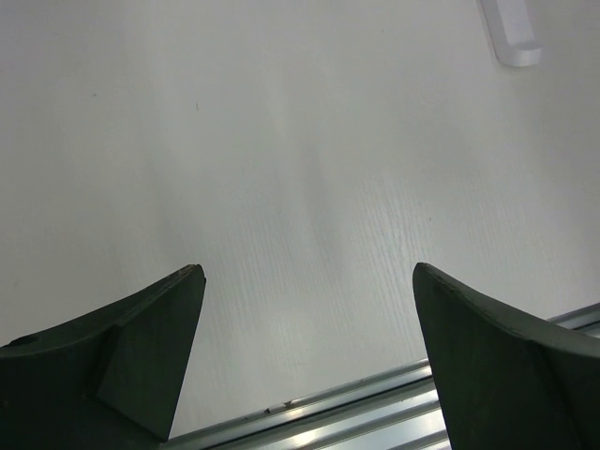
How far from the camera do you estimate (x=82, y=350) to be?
0.234 feet

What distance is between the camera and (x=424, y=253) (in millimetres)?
343

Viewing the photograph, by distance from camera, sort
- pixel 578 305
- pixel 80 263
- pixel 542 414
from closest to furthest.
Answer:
1. pixel 542 414
2. pixel 80 263
3. pixel 578 305

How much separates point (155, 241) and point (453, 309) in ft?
0.877

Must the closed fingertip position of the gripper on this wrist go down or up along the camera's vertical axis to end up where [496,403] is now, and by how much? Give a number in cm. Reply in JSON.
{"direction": "down", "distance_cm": 2.2}

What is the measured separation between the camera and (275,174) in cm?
32.8

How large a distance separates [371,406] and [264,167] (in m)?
0.238

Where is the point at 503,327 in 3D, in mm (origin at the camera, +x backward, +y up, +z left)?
(-83, -23, -45)

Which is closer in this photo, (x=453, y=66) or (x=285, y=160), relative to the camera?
(x=285, y=160)

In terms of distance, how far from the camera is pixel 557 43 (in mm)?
371

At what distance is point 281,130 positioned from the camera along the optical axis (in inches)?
13.00

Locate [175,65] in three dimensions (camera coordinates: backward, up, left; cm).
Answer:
(-32.0, 14.1, 11.3)

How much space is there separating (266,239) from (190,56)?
0.175 m

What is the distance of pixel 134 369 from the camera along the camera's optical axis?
92 mm

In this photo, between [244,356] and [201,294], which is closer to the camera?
[201,294]

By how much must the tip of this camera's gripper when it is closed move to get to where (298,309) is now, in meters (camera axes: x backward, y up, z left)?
(-0.177, -0.056, 0.006)

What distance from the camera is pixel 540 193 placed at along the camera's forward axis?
0.362 metres

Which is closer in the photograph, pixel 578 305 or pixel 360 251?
pixel 360 251

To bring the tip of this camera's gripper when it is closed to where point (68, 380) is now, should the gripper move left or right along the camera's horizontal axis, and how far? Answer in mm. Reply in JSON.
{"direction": "left", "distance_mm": 45}

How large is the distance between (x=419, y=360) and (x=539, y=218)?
18.4cm

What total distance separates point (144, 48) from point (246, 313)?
0.248 metres

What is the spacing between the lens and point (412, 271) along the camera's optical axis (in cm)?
34.1

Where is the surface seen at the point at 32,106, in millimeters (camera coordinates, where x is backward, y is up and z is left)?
(-303, 100, 228)

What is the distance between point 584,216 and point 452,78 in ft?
0.639

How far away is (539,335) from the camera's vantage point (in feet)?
0.253

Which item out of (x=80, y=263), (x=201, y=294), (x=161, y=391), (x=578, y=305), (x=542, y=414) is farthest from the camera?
(x=578, y=305)

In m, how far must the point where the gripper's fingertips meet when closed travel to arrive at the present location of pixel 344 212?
0.191
